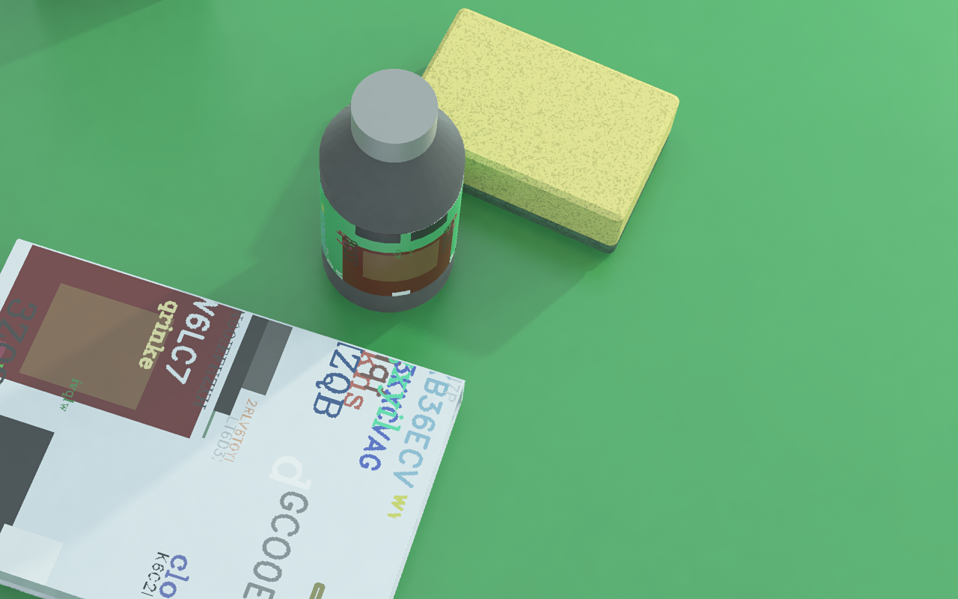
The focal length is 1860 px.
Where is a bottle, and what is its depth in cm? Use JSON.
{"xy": [390, 193], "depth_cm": 65.1}
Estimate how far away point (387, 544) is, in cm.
66.5
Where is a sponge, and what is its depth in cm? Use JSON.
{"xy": [548, 129], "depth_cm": 73.1}
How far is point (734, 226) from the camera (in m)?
0.753
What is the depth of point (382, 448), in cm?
68.1
